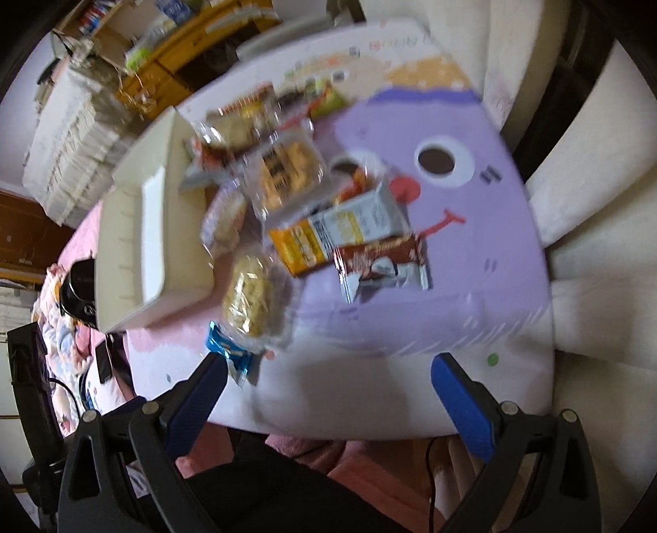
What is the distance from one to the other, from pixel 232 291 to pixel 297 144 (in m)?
0.174

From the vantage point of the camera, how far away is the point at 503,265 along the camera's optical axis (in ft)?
0.635

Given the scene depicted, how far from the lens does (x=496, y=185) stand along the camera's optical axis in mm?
200

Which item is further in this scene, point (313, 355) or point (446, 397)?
point (313, 355)

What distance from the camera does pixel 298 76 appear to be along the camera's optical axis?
29.7 cm

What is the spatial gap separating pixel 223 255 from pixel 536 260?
34.5 centimetres

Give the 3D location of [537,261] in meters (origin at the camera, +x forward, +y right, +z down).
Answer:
(0.180, 0.201, -0.021)

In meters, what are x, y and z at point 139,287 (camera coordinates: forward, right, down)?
(0.343, -0.326, 0.007)

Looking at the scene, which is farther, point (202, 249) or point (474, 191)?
point (202, 249)

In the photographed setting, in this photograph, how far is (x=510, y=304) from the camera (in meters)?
0.188

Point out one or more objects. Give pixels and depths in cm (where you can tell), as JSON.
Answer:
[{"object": "white tray", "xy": [123, 230], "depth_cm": 37.1}, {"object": "clear-wrapped pale cake", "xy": [249, 295]}, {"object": "brown packet", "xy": [382, 263], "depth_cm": 22.5}, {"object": "orange oat bar", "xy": [329, 236], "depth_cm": 23.1}, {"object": "blue packet", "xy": [230, 353], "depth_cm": 26.1}]

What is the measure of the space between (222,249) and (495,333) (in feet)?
0.970

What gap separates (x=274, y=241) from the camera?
0.776 ft

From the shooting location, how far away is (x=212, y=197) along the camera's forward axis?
0.305 meters

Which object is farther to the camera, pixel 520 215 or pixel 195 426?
pixel 520 215

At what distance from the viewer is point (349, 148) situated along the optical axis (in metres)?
0.253

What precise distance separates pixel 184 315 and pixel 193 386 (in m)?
0.260

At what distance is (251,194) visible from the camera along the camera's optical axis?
242mm
